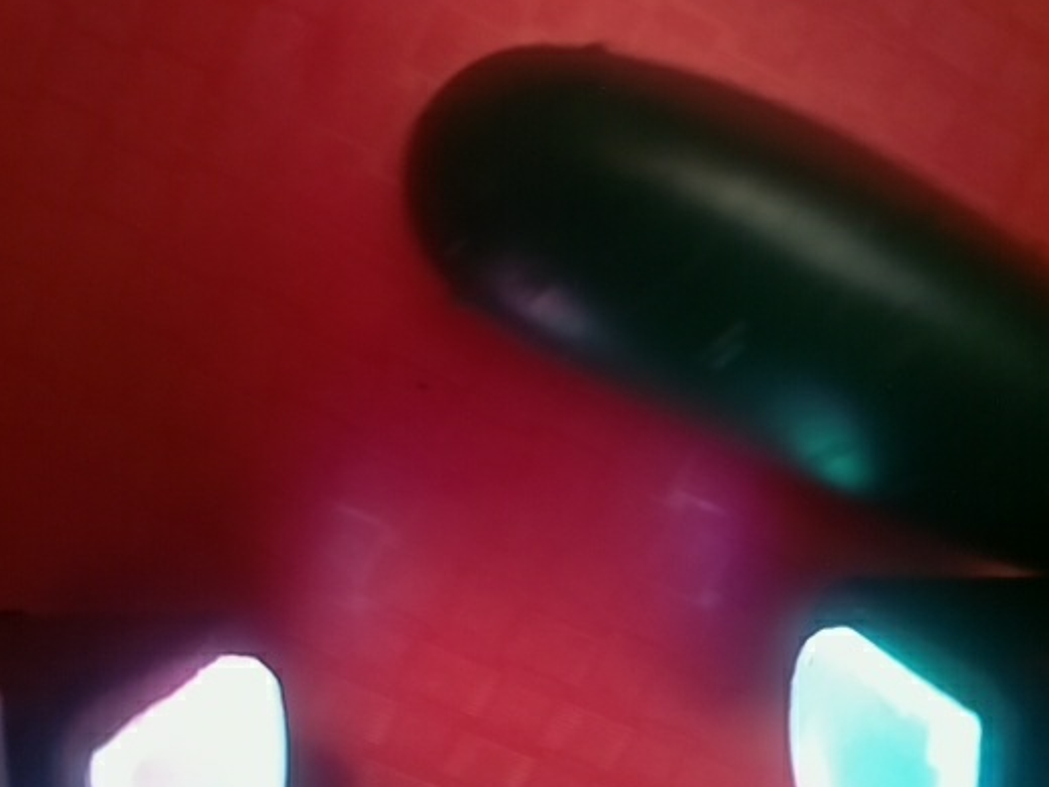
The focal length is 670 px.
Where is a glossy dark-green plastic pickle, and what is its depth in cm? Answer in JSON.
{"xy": [658, 222], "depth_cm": 5.5}
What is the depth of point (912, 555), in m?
0.072
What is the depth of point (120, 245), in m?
0.064
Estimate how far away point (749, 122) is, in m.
0.057
